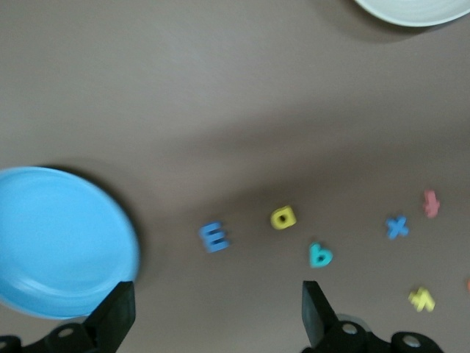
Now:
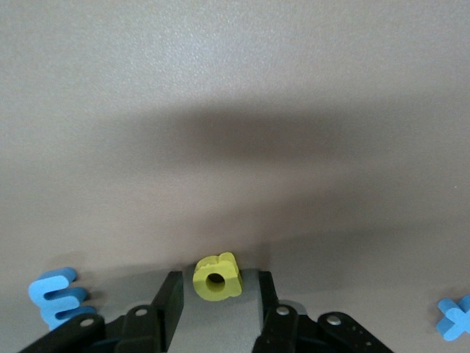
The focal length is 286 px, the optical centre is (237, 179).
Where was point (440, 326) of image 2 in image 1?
[388, 232]
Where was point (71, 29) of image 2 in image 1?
[222, 121]
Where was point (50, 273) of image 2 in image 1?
[209, 223]
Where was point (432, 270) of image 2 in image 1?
[380, 205]
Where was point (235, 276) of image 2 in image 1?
[292, 214]
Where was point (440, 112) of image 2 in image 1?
[371, 136]
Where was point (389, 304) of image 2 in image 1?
[363, 224]
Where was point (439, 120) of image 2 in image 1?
[371, 139]
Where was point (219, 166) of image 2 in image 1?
[281, 168]
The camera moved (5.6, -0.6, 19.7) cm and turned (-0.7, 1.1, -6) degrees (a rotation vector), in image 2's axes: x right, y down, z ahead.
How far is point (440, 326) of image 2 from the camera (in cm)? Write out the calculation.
In image 1: (388, 232)
Lens distortion: small
Corrected for the turn = (388, 232) rotated by (0.7, -1.1, 6) degrees = (375, 243)
Disparity in y = 243 − 326 = -83 px
Pixels from centre = 243 − 179 = 64 px
Depth = (focal length × move down − pixels from centre × move ahead) ÷ disparity = (286 × (-0.6) − 64 × 19.7) ÷ (-83) = (-171.6 − 1260.8) ÷ (-83) = -1432.4 ÷ (-83) = 17.3 cm
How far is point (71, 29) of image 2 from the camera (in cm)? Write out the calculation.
In image 1: (222, 121)
Lens distortion: small
Corrected for the turn = (222, 121) rotated by (0.7, -1.1, 6) degrees = (223, 116)
Disparity in x = 223 − 71 = 152 px
Pixels from centre = 223 − 237 = -14 px
Depth = (focal length × move right − pixels from centre × move ahead) ÷ disparity = (286 × 5.6 − (-14) × 19.7) ÷ 152 = (1601.6 − (-275.8)) ÷ 152 = 1877.4 ÷ 152 = 12.4 cm
